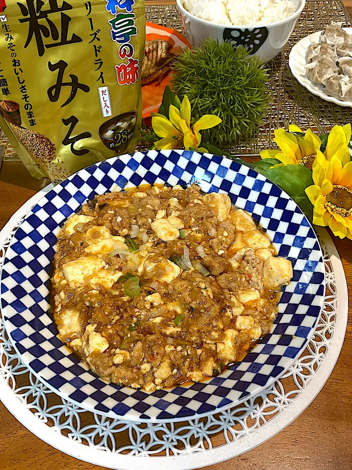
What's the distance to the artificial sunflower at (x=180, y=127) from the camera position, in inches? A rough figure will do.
25 inches, roughly.
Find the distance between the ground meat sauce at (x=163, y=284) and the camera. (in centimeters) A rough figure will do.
The ground meat sauce at (x=163, y=284) sits about 54 centimeters away.
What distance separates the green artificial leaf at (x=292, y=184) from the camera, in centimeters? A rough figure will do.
The depth is 59 centimeters.
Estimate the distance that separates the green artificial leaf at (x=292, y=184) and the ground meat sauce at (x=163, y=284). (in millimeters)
Roughly 162 millimeters.
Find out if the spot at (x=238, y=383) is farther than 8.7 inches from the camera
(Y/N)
Y.
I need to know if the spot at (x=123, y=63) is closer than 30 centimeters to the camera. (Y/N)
N.
